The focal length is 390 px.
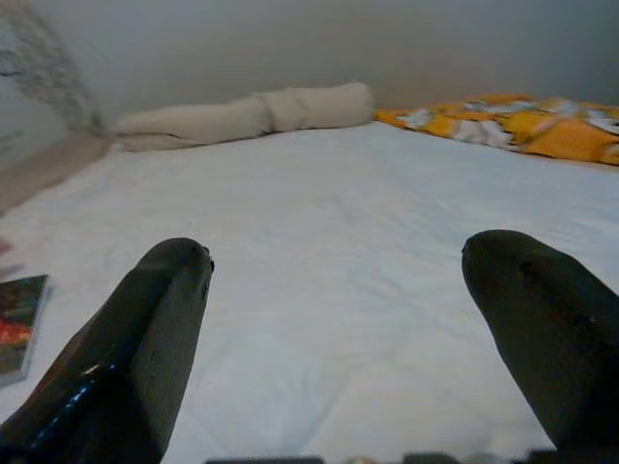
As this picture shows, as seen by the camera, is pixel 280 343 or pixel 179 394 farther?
pixel 280 343

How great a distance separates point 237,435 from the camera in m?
0.30

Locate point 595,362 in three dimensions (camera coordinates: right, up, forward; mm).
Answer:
(45, -21, 61)

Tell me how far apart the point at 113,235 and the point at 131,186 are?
0.955ft

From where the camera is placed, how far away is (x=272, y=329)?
0.40 metres

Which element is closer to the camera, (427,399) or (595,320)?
(595,320)

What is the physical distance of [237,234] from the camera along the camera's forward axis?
0.61 meters

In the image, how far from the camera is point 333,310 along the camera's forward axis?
417mm

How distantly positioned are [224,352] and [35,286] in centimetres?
30.2

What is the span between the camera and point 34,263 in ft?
1.90

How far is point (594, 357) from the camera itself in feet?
0.20

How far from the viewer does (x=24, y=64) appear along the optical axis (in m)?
1.08

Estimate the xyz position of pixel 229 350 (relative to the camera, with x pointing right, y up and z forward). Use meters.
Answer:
(-0.076, -0.116, 0.376)

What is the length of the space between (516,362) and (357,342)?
0.30 m

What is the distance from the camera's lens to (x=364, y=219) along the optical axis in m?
0.62

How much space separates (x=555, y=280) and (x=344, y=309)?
35.4 cm

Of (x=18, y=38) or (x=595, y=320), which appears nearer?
(x=595, y=320)
